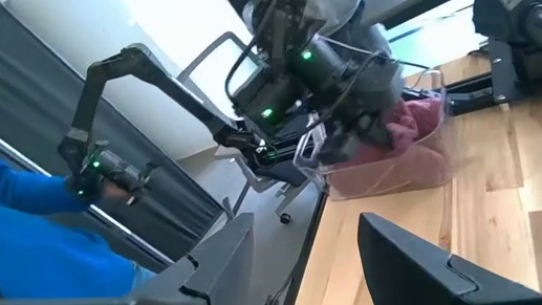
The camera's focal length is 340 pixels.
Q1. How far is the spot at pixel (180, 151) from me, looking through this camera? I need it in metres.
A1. 3.593 metres

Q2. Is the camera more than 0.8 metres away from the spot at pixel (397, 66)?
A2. no

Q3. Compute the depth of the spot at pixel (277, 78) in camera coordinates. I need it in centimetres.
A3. 41.3 centimetres

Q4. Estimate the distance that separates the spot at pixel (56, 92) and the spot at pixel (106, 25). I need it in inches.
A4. 32.7 inches

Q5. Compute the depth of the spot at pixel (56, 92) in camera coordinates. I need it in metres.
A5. 2.044 metres

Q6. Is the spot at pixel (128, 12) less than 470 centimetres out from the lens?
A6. yes

